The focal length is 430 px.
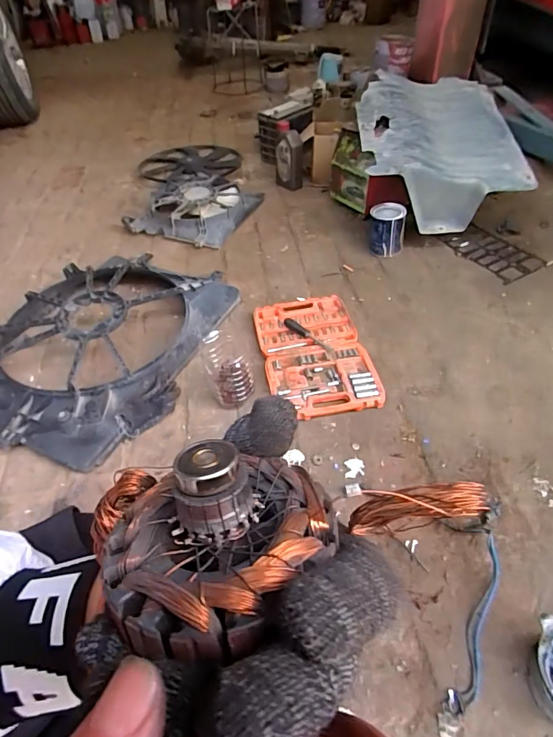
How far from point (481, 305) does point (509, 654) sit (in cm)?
80.5

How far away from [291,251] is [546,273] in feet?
2.514

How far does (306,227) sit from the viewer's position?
4.829ft

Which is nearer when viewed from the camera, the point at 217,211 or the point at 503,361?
the point at 503,361

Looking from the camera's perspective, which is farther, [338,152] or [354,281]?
[338,152]

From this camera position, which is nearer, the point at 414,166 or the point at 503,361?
the point at 503,361

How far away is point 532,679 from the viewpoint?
606mm

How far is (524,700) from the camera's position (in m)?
0.606

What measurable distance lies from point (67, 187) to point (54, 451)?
1.409 metres

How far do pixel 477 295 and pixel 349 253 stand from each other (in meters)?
0.398

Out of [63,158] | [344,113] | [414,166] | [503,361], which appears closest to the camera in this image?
[503,361]

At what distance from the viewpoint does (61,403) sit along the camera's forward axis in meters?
0.927

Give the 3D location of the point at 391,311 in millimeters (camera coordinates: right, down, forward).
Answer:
(318, -162, 1176)

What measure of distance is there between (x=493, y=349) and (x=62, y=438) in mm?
1013

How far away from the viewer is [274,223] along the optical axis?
150.8 centimetres

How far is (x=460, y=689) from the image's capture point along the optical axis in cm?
62.1

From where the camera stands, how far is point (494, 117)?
4.682 ft

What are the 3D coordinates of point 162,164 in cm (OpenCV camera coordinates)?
(-51.0, -91.8, 190.2)

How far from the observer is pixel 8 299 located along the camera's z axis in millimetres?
1272

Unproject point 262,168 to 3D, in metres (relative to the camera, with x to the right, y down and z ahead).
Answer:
(-0.058, -0.878, 1.843)

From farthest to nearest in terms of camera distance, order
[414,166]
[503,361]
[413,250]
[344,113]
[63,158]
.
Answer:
[63,158] → [344,113] → [413,250] → [414,166] → [503,361]

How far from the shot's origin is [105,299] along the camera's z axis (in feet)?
3.649

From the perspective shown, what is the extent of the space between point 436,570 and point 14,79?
2790 millimetres
